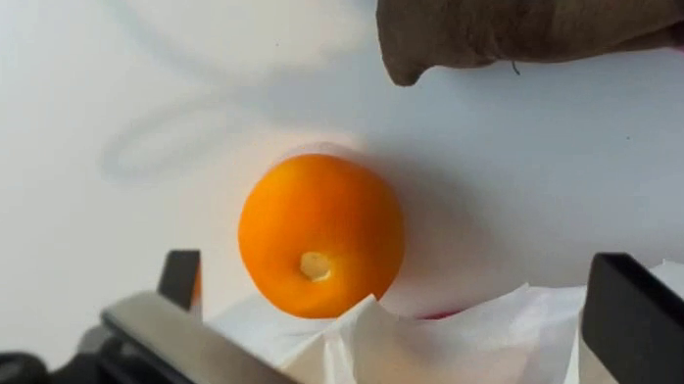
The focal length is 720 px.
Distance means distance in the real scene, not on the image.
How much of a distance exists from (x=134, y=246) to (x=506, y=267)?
0.635 ft

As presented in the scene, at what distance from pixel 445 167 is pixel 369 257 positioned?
2.27 inches

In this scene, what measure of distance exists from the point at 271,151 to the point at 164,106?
2.31 inches

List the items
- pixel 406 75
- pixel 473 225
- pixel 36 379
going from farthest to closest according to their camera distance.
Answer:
pixel 473 225 → pixel 406 75 → pixel 36 379

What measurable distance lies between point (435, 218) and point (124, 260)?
171 mm

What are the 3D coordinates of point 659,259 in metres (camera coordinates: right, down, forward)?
(0.140, 0.030, 0.339)

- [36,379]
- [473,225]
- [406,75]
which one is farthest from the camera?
[473,225]

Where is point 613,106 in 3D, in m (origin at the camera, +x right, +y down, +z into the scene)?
(0.113, -0.036, 0.316)

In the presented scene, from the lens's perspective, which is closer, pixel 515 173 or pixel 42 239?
pixel 515 173

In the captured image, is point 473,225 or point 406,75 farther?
point 473,225

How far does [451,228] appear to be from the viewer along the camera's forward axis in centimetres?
35.0

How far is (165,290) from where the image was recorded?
129 millimetres

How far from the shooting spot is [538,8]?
0.868ft

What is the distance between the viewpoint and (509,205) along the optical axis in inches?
13.42

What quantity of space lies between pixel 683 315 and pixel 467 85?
196 mm

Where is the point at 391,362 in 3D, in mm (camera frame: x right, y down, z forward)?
(19, 68, 293)

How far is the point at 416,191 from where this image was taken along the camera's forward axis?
346mm

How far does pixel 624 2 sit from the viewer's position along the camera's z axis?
0.26 metres

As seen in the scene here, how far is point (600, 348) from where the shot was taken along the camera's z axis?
0.16m

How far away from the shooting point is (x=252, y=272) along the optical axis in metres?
0.32

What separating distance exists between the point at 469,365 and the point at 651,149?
0.12 metres

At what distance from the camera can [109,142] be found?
0.36m
